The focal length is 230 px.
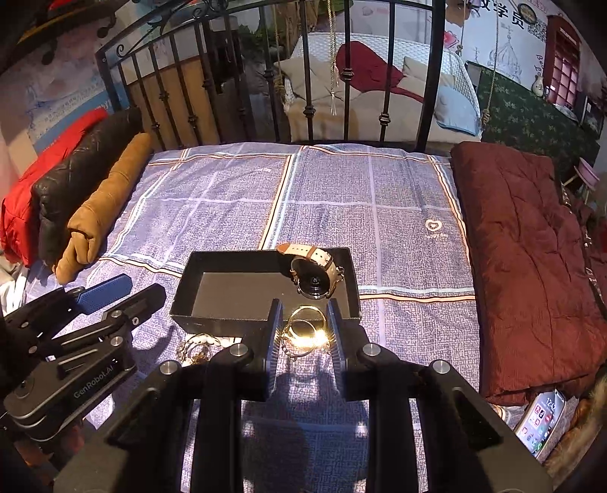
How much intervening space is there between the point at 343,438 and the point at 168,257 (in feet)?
1.09

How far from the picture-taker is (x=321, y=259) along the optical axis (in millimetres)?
242

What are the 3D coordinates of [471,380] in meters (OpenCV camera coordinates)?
(0.183, 0.147, 0.171)

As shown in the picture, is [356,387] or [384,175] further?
[384,175]

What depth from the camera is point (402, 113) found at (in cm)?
101.3

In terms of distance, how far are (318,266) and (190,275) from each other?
160mm

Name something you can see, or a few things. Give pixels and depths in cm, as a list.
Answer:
- black rectangular box (227, 292): 28.3 cm
- watch (315, 273): 27.2 cm

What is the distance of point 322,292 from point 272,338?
19.0cm

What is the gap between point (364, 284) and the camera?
279 millimetres

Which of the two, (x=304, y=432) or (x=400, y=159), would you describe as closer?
(x=304, y=432)

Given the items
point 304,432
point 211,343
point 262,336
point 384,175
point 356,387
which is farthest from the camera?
point 384,175

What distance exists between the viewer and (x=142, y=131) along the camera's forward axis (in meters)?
0.54

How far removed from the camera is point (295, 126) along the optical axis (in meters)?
1.08

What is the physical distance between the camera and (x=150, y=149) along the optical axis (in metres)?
0.54

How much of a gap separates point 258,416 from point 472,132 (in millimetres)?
1352

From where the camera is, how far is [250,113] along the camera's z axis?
131.4 centimetres

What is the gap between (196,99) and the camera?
0.66 meters

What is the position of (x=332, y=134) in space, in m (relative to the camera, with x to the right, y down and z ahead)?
(0.149, -0.547, 1.062)
